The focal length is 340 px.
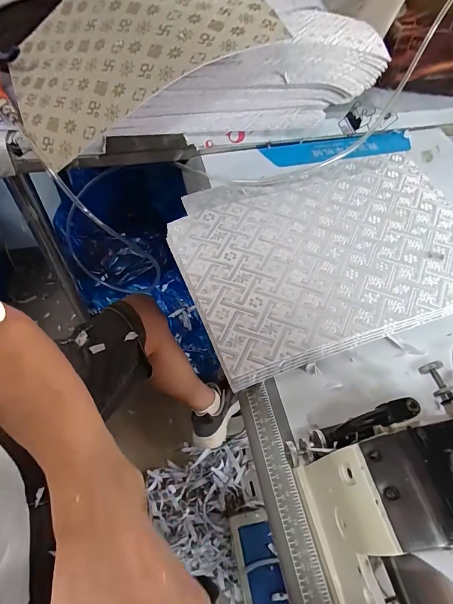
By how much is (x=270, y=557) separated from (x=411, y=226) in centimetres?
80.4

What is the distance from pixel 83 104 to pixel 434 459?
58.5 cm

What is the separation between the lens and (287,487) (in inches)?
13.36

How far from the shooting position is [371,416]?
0.861ft

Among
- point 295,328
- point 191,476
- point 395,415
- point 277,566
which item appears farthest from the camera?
point 191,476

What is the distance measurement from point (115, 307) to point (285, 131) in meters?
0.44

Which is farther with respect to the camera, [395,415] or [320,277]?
[320,277]

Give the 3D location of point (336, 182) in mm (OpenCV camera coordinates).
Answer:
(176, -190, 571)

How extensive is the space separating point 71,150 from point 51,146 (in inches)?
1.51

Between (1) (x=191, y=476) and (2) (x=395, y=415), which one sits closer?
(2) (x=395, y=415)

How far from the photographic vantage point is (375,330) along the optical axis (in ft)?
1.38

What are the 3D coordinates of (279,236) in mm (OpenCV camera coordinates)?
(75, -92, 505)

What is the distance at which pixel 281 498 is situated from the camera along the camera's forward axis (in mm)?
338

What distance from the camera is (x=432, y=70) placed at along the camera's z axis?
26.18 inches

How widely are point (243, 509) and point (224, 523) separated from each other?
6.2 centimetres

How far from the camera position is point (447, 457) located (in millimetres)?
231

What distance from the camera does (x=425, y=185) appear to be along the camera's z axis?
1.927ft

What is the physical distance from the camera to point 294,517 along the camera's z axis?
325 mm

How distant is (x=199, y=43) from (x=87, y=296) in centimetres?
70.3

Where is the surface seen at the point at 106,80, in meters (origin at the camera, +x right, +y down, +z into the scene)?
(-0.175, -0.316, 0.502)

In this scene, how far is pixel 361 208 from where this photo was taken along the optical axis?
54.3 cm

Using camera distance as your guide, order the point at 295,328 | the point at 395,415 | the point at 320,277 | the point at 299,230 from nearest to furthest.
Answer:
the point at 395,415
the point at 295,328
the point at 320,277
the point at 299,230
